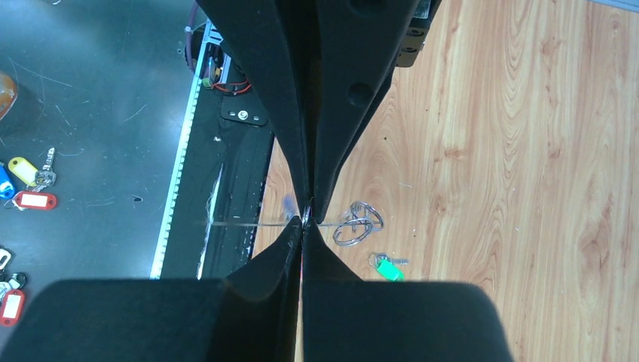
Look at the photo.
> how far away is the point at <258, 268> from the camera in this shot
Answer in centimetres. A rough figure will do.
Approx. 8 centimetres.
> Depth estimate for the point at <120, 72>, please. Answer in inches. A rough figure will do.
Approx. 18 inches.
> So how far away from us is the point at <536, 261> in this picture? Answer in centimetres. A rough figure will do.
Approx. 52 centimetres.
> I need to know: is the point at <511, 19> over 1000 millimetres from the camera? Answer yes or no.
No.
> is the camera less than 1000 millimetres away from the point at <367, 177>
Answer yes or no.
Yes.
